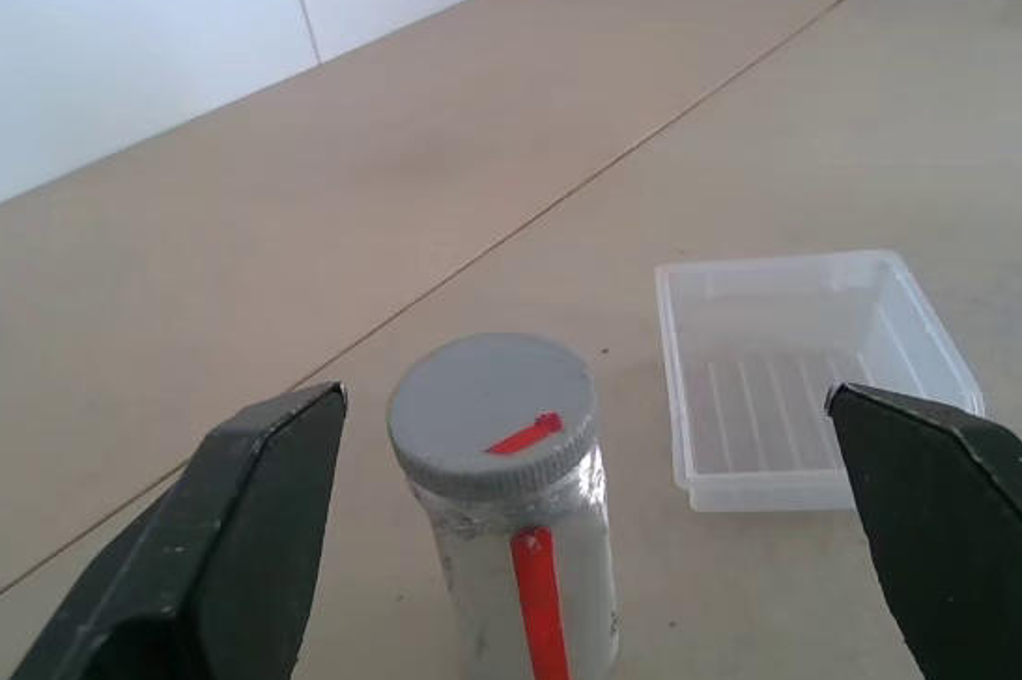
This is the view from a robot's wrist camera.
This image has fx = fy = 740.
Can the camera see the lid right now? yes
